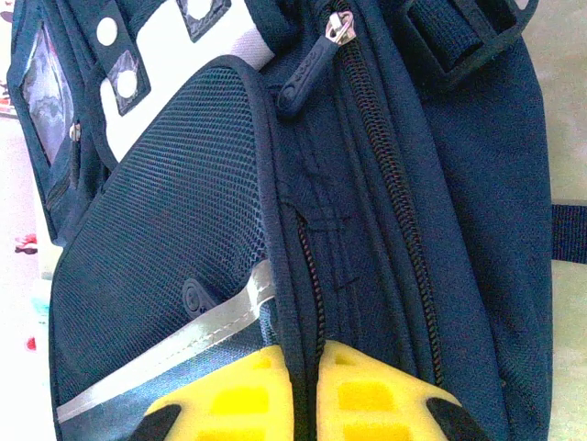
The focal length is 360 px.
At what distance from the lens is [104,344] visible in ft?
0.578

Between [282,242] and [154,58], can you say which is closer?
[282,242]

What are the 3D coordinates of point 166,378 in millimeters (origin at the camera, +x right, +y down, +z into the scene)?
(-48, 58, 131)

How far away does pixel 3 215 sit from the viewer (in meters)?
0.622

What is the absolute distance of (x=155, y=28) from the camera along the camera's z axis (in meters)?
0.174

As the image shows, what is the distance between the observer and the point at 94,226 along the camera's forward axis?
189 mm

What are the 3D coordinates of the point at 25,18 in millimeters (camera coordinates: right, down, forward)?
(-199, -148, 260)

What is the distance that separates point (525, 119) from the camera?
0.474ft

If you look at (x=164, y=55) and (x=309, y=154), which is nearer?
(x=309, y=154)

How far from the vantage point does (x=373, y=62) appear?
11.8cm

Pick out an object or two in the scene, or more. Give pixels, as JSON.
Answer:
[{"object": "mesh-textured panel", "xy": [174, 211]}]

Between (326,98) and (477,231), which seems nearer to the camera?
(326,98)

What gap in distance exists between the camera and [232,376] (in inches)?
2.90

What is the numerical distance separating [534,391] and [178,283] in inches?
5.68

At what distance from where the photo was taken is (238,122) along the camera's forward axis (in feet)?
0.370

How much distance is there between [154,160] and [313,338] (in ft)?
0.342

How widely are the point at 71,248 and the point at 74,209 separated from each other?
0.105ft

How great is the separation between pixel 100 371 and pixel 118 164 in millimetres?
104
